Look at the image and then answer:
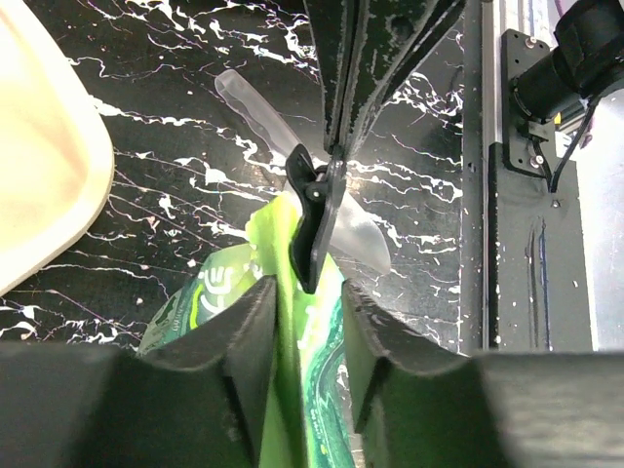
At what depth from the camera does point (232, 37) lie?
0.377 m

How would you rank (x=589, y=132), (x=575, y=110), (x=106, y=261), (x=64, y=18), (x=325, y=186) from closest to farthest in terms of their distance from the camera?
(x=325, y=186) < (x=106, y=261) < (x=64, y=18) < (x=575, y=110) < (x=589, y=132)

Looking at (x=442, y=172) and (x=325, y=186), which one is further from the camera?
(x=442, y=172)

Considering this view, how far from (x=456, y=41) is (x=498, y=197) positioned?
0.671ft

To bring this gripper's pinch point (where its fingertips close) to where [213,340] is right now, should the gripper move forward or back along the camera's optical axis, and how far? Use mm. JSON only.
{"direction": "back", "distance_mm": 66}

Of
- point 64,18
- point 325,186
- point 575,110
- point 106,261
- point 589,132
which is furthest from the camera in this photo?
point 589,132

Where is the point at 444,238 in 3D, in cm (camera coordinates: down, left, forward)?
(0.1, -13.4, 38.9)

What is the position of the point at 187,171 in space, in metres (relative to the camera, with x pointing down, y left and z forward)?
(-0.058, 0.110, 0.331)

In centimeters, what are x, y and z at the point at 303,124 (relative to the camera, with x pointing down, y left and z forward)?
(-11.2, 1.0, 37.6)

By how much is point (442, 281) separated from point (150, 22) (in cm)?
37.4

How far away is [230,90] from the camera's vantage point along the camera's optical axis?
1.176 ft

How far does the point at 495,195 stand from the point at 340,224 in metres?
0.191

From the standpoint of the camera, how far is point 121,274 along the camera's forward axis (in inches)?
11.67

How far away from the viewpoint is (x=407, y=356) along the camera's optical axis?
7.8 cm

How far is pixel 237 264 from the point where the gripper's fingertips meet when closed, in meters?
0.047

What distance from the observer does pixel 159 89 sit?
1.123 ft

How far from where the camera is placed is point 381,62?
0.124m

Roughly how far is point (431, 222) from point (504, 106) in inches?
7.37

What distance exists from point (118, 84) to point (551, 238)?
47.0cm

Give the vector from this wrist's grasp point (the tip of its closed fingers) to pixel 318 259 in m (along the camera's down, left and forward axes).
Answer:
(-0.010, -0.004, 0.002)

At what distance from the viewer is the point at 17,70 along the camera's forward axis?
18.8 centimetres

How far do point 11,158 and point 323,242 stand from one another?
6.04 inches

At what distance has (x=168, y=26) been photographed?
0.360 meters

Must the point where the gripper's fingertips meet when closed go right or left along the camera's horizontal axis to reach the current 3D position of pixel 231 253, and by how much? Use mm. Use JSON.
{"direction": "left", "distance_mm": 38}

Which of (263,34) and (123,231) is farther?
(263,34)

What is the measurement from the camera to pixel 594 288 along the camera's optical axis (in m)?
0.424

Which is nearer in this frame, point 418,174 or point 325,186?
point 325,186
